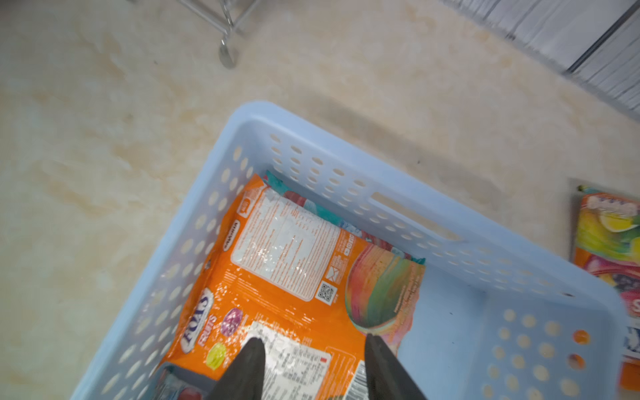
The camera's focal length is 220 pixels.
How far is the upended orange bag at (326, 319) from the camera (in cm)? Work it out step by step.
Actual size ≈ 14.7 cm
Endpoints: (209, 267), (396, 351)
Size in the image = √((396 - 209)² + (351 - 267)²) = 205 px
Depth = focal length × actual size / size in the image = 220 × 14.7 / 205 = 15.8 cm
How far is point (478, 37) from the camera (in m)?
0.238
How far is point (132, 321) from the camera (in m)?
0.101
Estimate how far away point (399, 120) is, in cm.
21.9
